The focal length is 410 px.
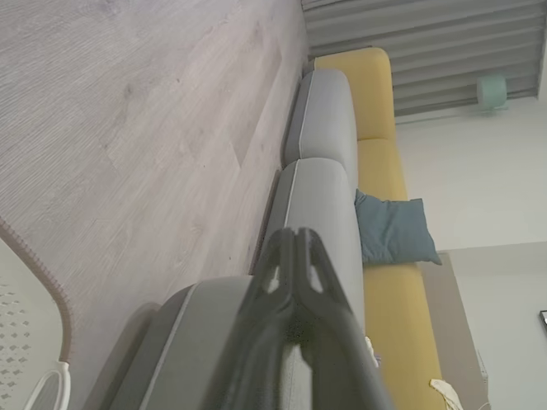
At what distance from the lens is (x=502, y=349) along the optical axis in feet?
7.28

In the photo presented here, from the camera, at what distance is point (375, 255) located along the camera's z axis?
2.00 m

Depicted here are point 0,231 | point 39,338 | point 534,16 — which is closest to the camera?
point 0,231

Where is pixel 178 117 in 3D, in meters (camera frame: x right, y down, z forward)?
(-0.247, -0.228, 1.068)

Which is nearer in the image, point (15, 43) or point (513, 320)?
point (15, 43)

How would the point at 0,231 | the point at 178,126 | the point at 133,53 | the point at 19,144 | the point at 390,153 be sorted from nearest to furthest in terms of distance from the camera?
the point at 0,231, the point at 19,144, the point at 133,53, the point at 178,126, the point at 390,153

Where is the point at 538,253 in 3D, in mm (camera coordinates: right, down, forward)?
(1679, 313, 2443)

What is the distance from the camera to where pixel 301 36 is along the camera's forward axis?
3.08m

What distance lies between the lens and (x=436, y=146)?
3.42 metres

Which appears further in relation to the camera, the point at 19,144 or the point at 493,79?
the point at 493,79

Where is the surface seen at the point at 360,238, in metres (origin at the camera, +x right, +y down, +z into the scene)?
(0.416, 0.163, 1.937)

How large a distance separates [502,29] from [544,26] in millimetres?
364

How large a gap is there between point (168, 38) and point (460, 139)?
3.02 metres

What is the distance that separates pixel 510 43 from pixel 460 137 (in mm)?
995

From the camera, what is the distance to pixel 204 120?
1.22 m

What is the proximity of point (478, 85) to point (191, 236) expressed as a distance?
3.45 metres

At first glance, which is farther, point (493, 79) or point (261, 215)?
point (493, 79)

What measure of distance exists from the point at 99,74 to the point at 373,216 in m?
1.61

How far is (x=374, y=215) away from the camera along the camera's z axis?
2.11 metres

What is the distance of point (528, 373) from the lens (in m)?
2.09

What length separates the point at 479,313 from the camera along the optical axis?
2408 mm

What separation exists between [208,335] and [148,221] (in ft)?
1.05

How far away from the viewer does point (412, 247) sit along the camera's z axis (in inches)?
80.06
